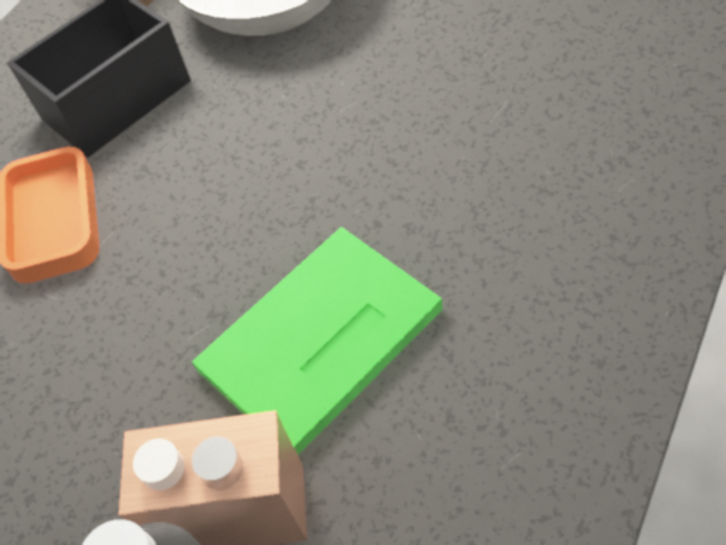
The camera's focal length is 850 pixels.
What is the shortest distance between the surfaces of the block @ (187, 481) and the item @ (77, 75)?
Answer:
about 29.2 centimeters
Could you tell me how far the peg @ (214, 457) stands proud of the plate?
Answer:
about 1.5 centimeters
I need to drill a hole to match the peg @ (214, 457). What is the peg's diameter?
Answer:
about 2.3 centimeters
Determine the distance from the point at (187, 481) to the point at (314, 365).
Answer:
about 13.1 centimeters
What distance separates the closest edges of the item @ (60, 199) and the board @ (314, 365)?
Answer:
about 13.0 centimeters
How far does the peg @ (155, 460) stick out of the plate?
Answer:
about 1.3 centimeters
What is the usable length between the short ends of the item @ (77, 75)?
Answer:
about 10.2 centimeters
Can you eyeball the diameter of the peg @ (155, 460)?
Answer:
about 2.3 centimeters
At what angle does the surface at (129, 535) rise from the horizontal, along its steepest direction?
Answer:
about 0°
